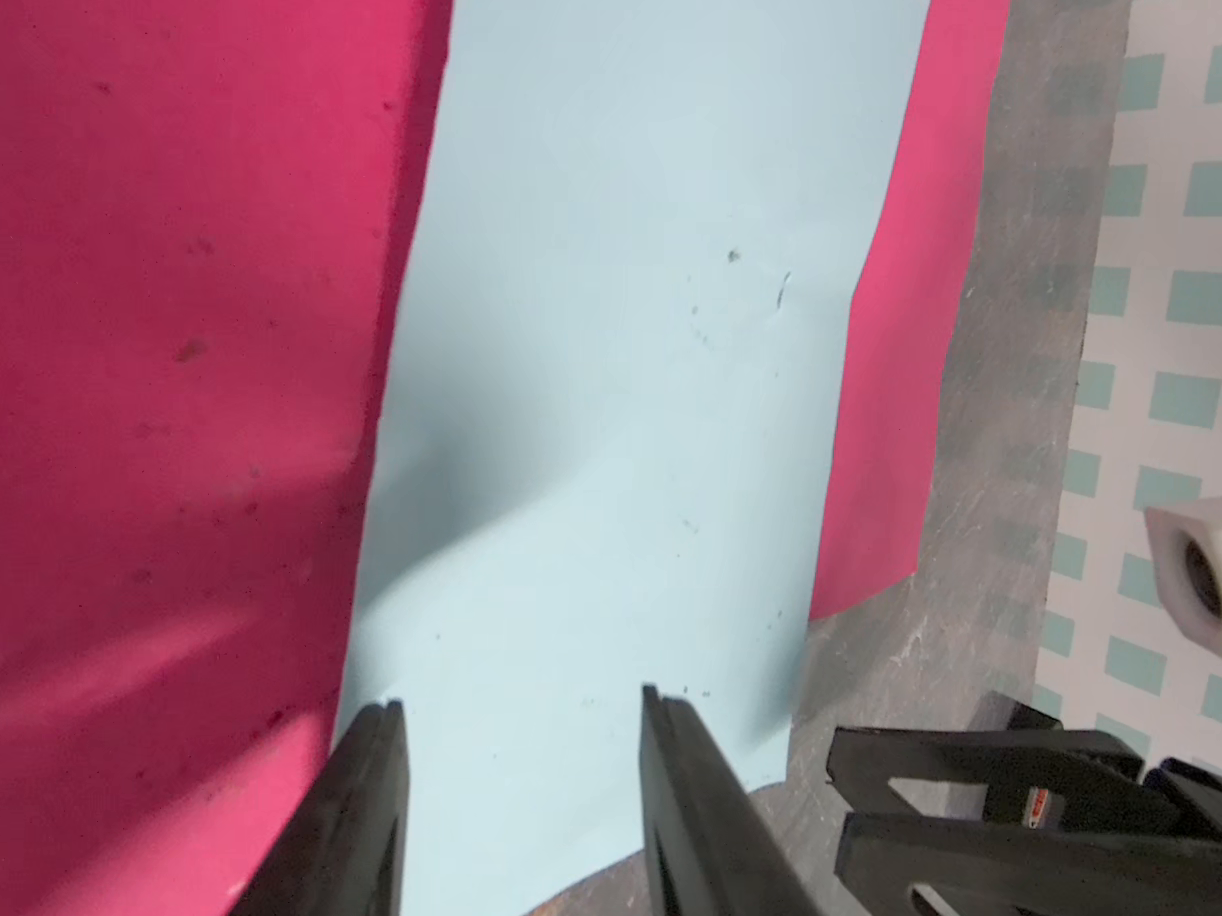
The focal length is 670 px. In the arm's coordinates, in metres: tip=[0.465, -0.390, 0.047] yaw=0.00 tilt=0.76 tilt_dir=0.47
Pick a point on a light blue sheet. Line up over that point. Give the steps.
Light blue sheet: pixel (635, 204)
Where the gripper would land: (421, 670)
Offset right in the picture ≈ 0.045 m
Offset up in the picture ≈ 0.074 m
Picture right, in the arm's axes = (cos(yaw), sin(yaw)) = (cos(0.00), sin(0.00)) = (1.000, 0.000)
Picture up, in the arm's axes = (-sin(yaw), cos(yaw)) = (0.000, 1.000)
Move = offset right × picture right + offset up × picture up = 0.045 × (1.000, 0.000) + 0.074 × (0.000, 1.000) = (0.045, 0.074) m
Target = tip + move = (0.465, -0.390) + (0.045, 0.074) = (0.510, -0.316) m
Length of the move = √(0.045² + 0.074²) = 0.087 m
Lined up before the move (within 0.02 m)? 0.087 ≥ 0.02, so no
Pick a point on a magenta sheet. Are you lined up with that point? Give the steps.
Magenta sheet: pixel (62, 204)
Where the gripper would land: (421, 670)
Offset right in the picture ≈ -0.045 m
Offset up in the picture ≈ 0.070 m
Picture right, in the arm's axes = (cos(yaw), sin(yaw)) = (cos(0.00), sin(0.00)) = (1.000, 0.000)
Picture up, in the arm's axes = (-sin(yaw), cos(yaw)) = (0.000, 1.000)
Move = offset right × picture right + offset up × picture up = -0.045 × (1.000, 0.000) + 0.070 × (0.000, 1.000) = (-0.045, 0.070) m
Target = tip + move = (0.465, -0.390) + (-0.045, 0.070) = (0.420, -0.320) m
Length of the move = √((-0.045)² + 0.070²) = 0.083 m
Lined up (within 0.02 m)? 0.083 ≥ 0.02, so no
